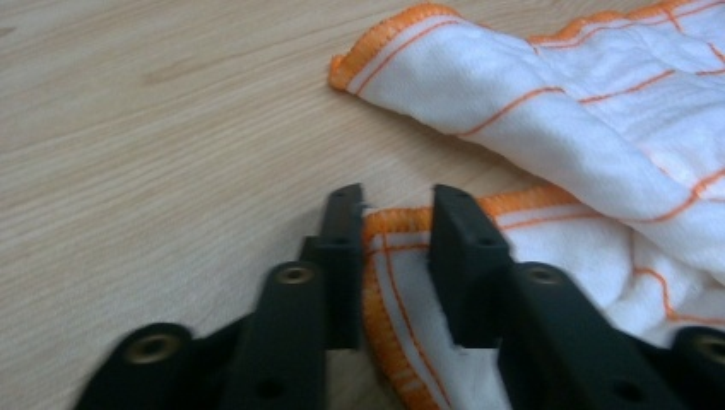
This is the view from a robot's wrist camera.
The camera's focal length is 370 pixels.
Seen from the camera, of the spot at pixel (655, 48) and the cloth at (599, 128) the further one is the spot at pixel (655, 48).
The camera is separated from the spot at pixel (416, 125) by 5.3 inches.
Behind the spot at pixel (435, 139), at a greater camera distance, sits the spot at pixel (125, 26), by 0.8 inches.
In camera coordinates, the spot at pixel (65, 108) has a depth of 5.2 inches.
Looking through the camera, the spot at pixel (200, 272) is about 4.2 inches away.
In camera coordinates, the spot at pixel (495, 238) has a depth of 3.0 inches.
